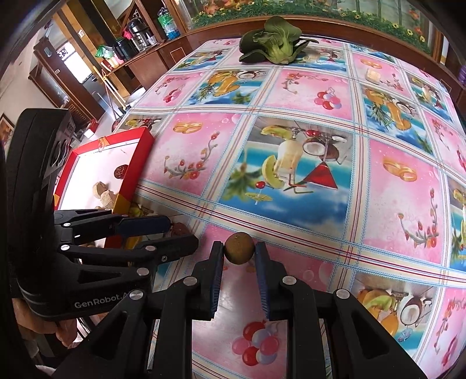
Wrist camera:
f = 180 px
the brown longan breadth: 2.0 centimetres.
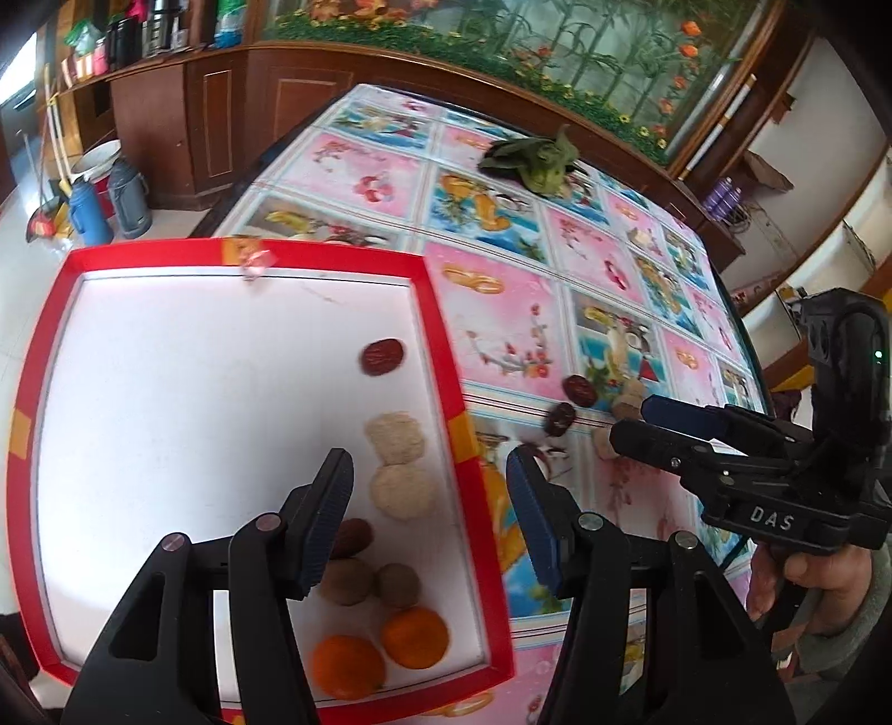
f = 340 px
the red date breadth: 2.0 centimetres.
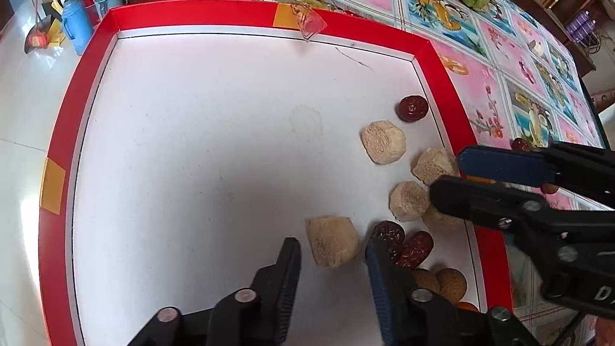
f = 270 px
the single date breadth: 1.9 centimetres.
